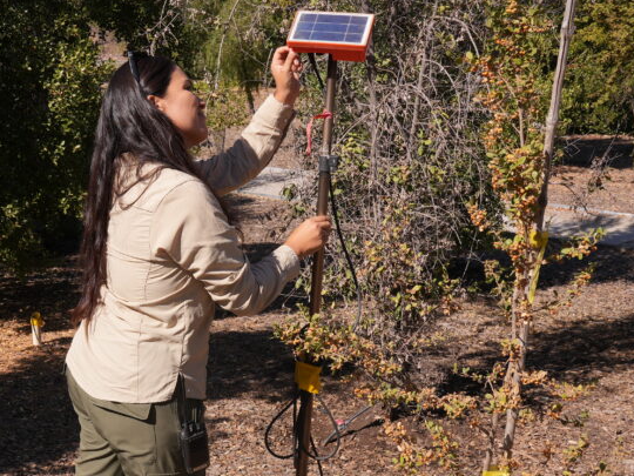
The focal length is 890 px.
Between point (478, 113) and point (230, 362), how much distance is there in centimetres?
313

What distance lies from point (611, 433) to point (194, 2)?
3656mm

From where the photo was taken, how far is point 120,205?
2624 millimetres

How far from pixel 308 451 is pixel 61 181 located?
5509mm

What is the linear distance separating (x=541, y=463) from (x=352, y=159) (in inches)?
77.8

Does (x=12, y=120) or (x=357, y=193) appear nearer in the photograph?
(x=357, y=193)

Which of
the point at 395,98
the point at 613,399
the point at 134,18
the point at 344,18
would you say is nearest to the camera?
the point at 344,18

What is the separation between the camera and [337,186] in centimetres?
521

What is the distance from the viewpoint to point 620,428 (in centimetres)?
578

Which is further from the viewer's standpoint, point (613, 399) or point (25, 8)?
point (25, 8)

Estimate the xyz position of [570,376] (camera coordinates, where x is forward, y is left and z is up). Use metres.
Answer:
(6.87, -1.86, -1.04)

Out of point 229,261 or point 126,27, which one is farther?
point 126,27

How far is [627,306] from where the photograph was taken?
29.9 feet

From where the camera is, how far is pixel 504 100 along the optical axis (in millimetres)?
2892

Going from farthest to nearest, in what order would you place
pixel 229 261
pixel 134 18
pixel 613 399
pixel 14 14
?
pixel 134 18 → pixel 14 14 → pixel 613 399 → pixel 229 261

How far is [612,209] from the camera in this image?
566 inches

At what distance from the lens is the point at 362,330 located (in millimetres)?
5090

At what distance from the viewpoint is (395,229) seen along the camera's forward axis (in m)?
3.50

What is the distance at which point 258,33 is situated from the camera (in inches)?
209

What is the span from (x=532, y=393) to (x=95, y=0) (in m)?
5.68

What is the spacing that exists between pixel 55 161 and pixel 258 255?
3744 millimetres

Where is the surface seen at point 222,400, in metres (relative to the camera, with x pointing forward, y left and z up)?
(6.10, 0.66, -1.13)

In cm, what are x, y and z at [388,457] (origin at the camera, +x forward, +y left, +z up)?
(512, -40, -126)
